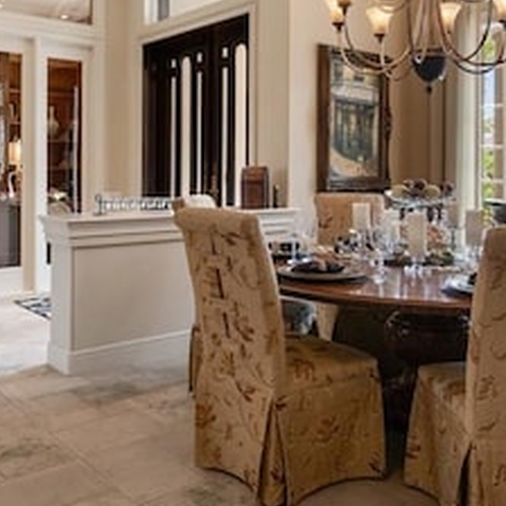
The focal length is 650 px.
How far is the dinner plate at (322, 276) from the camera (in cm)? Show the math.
Edge pixels: (276, 272), (366, 276)
True size ≈ 35.0 cm
Apparent size = √((366 - 276)² + (276 - 272)²) = 90 px
Depth = focal length × true size / apparent size = 650 × 35.0 / 90 = 252.8 cm
